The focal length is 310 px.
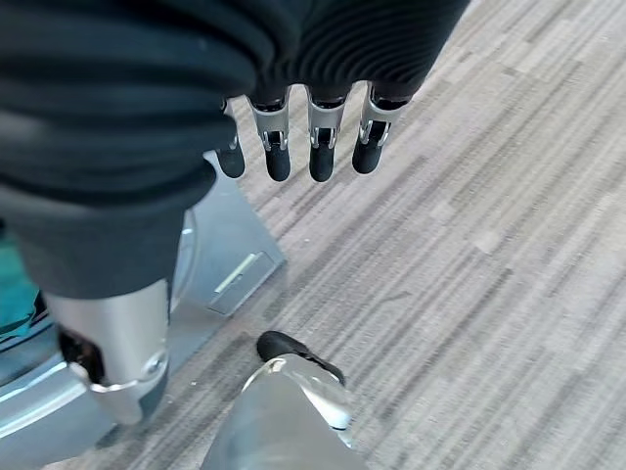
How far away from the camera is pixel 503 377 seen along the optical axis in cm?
56.8

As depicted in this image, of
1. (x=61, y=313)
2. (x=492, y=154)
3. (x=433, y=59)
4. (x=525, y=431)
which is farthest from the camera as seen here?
(x=492, y=154)

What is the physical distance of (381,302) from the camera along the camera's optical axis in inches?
24.05

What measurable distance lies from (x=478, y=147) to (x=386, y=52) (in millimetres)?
754

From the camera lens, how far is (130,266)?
6.5 cm

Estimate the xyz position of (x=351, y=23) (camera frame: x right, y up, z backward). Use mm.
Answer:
(13, 57, -78)

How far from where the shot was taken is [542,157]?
689mm

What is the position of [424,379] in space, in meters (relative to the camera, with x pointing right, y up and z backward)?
(0.232, -0.239, -0.572)

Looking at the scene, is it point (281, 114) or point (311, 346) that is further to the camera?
point (311, 346)

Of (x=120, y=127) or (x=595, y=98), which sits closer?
(x=120, y=127)

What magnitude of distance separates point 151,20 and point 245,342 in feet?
1.965

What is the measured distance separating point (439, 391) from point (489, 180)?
1.489ft

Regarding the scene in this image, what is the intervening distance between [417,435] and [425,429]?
1.9 centimetres

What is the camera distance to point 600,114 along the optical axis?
0.711 m

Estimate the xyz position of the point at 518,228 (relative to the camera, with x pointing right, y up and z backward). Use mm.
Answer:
(457, 44, -642)

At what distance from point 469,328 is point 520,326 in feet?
0.314

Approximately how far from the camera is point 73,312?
70mm

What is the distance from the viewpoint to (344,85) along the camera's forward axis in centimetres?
10.2

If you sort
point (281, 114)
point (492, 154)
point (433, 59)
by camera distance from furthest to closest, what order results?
1. point (492, 154)
2. point (281, 114)
3. point (433, 59)

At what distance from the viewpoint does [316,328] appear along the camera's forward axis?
60.2 cm

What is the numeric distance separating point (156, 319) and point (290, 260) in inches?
22.48

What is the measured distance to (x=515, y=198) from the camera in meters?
0.663

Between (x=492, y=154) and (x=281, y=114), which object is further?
(x=492, y=154)
